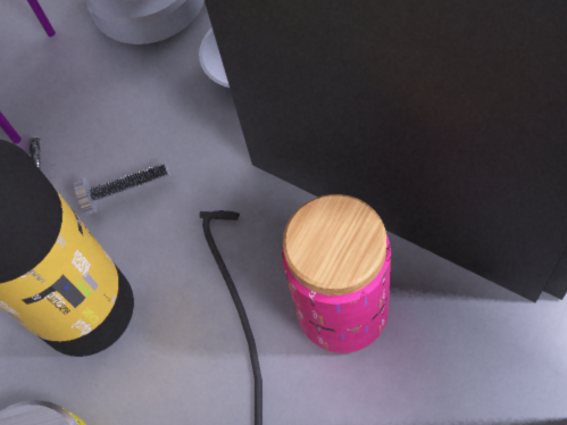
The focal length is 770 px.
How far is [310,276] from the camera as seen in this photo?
44.0cm

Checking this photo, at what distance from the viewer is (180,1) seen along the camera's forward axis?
669mm

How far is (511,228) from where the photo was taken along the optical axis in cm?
48.1

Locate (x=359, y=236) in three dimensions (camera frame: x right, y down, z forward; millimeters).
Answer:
(44, 14, 447)

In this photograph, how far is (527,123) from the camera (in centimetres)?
38.3

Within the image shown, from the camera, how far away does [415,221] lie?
0.547 meters

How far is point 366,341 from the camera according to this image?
20.98 inches

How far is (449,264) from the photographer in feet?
1.875

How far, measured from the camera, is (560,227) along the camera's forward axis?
44.8 cm

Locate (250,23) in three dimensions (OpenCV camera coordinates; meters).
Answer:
(-0.019, -0.109, 0.446)

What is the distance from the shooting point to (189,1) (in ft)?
2.221
